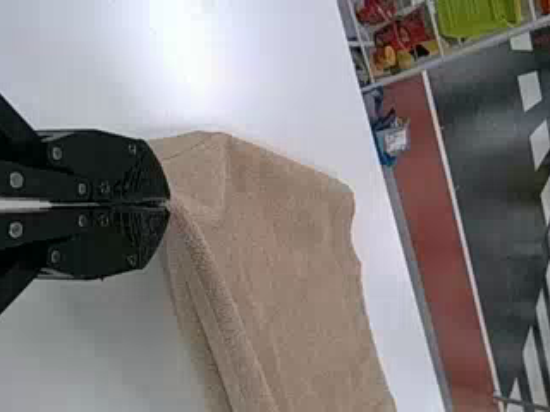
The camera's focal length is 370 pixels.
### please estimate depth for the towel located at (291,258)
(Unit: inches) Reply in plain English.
In this image, the depth of the towel located at (291,258) is roughly 15.3 in.

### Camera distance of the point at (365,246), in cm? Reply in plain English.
The depth of the point at (365,246) is 49.2 cm.

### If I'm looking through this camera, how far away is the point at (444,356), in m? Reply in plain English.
The camera is separated from the point at (444,356) by 2.526 m.

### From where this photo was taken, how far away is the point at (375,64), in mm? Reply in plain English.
From where the picture was taken, the point at (375,64) is about 1450 mm away.

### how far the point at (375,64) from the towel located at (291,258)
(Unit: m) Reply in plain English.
The distance of the point at (375,64) from the towel located at (291,258) is about 1.286 m.

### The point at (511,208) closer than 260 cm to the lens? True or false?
false

